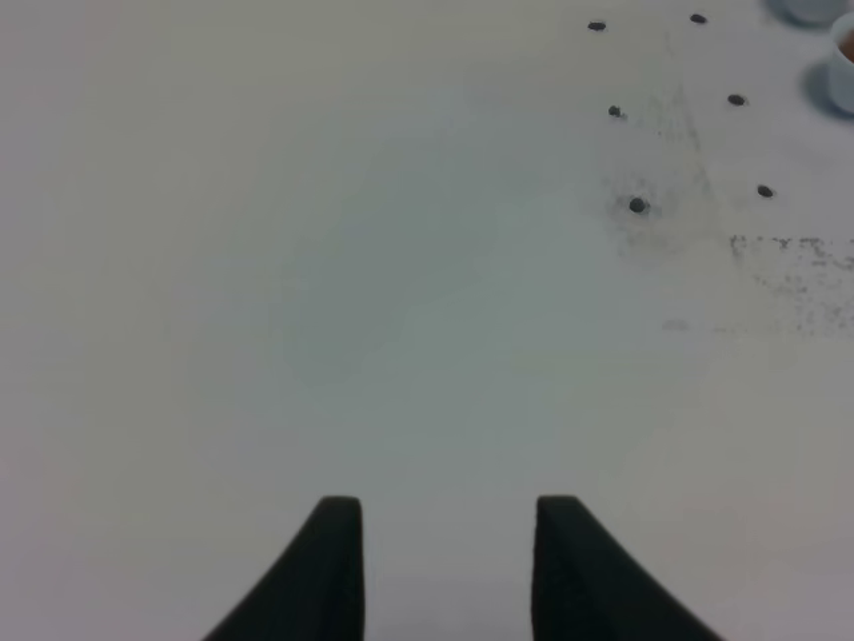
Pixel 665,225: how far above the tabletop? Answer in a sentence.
It's 0 centimetres up.
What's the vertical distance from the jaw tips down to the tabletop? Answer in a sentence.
The tips are 20 centimetres up.
